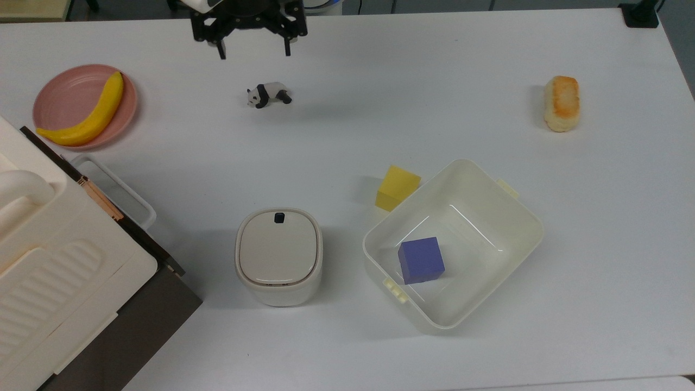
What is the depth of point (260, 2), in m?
0.571
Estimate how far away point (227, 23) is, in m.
0.617
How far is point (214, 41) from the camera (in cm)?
65.2
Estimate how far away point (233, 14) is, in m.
0.578
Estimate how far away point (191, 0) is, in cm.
49.5
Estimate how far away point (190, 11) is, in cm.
59.9
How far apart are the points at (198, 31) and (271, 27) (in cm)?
9.5
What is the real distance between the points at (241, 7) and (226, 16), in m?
0.056
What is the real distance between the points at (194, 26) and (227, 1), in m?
0.085
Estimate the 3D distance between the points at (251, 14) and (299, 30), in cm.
8.7
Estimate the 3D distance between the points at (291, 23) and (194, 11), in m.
0.130
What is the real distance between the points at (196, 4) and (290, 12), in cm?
15.5
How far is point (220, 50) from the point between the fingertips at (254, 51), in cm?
5.1
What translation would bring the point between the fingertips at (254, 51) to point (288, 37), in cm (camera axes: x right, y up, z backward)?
5.4, 0.7, 4.2
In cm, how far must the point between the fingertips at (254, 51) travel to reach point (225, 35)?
6.9
